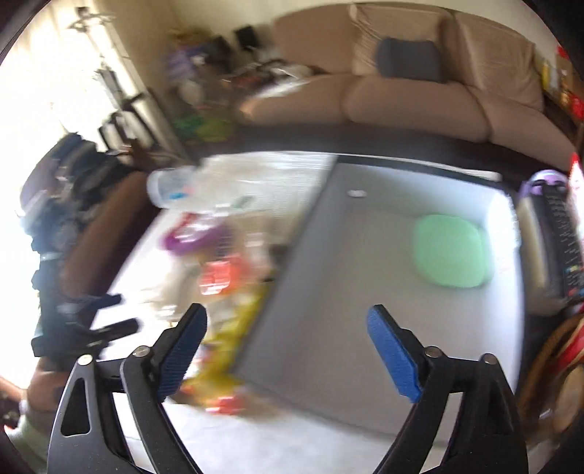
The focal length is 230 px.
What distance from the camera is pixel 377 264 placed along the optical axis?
0.324m

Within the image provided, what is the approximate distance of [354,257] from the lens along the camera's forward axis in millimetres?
343

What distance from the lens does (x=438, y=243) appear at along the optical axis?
0.992 ft

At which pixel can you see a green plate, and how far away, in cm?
[451,252], 28.8 cm

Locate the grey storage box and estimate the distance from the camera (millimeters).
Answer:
[329,292], 321 millimeters

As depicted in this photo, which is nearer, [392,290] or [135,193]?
[392,290]

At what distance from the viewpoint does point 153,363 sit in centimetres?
6.1

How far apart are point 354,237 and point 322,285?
99mm

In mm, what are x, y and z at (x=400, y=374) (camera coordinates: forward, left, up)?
(68, -44, -53)

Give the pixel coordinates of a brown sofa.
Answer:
(402, 95)

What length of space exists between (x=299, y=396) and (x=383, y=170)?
1.152ft

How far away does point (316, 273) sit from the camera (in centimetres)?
33.8

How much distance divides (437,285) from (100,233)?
1152 mm

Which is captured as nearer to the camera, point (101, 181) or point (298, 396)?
point (298, 396)

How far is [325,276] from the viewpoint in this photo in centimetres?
33.6

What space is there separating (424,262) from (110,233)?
1090mm

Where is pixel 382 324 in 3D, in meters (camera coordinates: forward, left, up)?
(0.091, -0.043, -0.038)

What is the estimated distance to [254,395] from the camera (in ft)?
0.824

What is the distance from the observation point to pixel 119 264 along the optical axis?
0.793 metres

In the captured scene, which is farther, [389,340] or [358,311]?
[358,311]
